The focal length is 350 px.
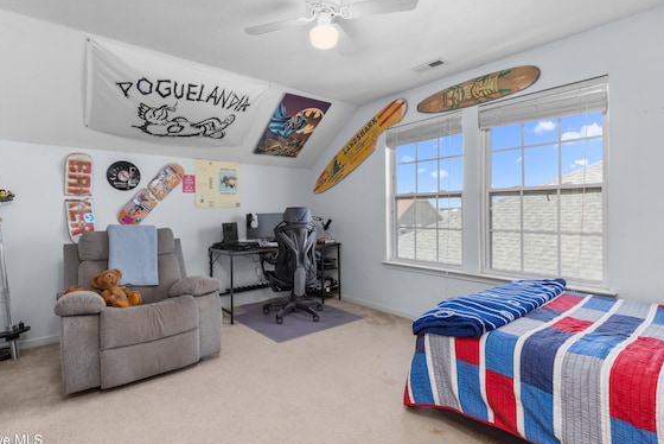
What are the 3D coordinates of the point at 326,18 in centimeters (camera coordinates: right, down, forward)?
(-3, -116, 197)

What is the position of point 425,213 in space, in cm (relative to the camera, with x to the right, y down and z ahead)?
(96, -10, 377)

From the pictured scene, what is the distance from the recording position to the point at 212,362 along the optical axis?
266 centimetres

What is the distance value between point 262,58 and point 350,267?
8.59ft

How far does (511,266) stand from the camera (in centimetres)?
315

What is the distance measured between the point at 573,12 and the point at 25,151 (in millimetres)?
4306

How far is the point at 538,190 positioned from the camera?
2.97 m

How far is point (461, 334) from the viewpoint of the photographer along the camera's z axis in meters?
1.85

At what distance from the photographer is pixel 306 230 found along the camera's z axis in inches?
141

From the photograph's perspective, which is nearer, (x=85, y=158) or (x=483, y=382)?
(x=483, y=382)

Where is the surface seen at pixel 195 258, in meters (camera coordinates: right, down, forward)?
(-1.55, 0.40, 3.94)

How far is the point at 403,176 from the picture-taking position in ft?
12.9

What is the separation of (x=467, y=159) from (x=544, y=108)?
72 centimetres

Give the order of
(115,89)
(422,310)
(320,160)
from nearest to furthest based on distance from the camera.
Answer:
(115,89) < (422,310) < (320,160)

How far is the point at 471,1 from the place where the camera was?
216 cm

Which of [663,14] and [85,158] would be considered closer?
[663,14]

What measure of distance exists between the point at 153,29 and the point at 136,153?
1.54 meters

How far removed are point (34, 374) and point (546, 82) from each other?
4.34m

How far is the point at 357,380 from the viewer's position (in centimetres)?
243

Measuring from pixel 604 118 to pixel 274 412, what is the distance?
2.98 m

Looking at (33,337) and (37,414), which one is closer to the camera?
(37,414)

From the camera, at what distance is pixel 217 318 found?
270 centimetres

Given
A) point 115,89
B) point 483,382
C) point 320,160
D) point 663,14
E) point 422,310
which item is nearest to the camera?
point 483,382
